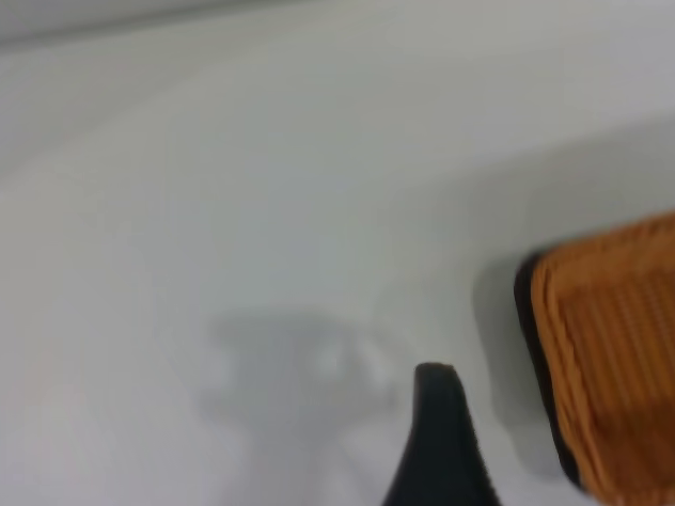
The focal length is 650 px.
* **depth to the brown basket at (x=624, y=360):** 54.3 cm
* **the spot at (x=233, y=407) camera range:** 58.9 cm
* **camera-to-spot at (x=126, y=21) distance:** 64.3 cm
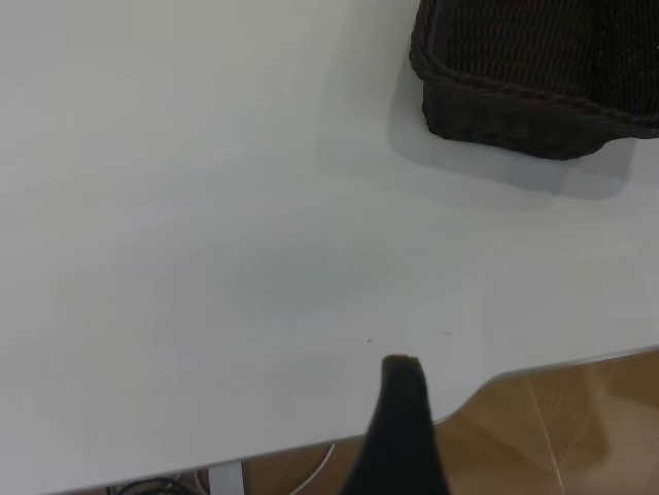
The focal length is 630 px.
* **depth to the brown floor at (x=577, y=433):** 116.5 cm
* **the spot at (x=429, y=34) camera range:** 44.4 cm
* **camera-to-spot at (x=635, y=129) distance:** 43.5 cm
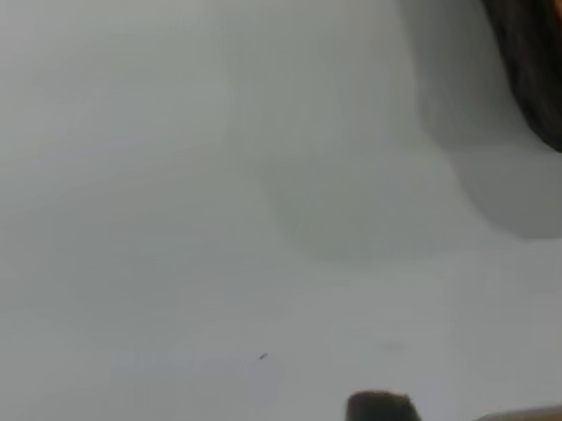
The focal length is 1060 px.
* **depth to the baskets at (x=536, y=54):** 43.7 cm
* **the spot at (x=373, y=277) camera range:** 48.9 cm
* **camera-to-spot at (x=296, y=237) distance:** 49.4 cm
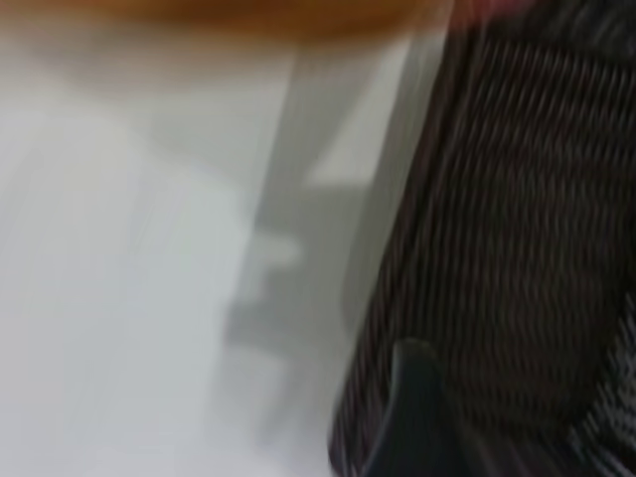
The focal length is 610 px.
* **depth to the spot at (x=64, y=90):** 37.4 cm
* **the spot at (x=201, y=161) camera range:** 37.6 cm
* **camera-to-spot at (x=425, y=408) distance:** 9.8 cm
